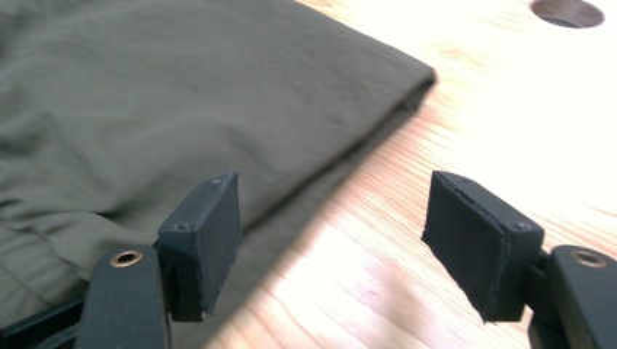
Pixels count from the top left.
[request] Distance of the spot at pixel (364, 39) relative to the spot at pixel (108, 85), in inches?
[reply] Around 6.0 inches.
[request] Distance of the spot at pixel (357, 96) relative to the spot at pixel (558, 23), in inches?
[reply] Around 6.8 inches.
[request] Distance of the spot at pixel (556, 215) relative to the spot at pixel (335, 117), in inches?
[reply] Around 4.3 inches.
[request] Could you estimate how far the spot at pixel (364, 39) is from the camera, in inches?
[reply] Its depth is about 7.6 inches.
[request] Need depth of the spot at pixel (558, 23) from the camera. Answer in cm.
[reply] Maybe 22.5 centimetres.
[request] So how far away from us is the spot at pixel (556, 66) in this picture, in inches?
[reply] Its depth is about 7.8 inches.
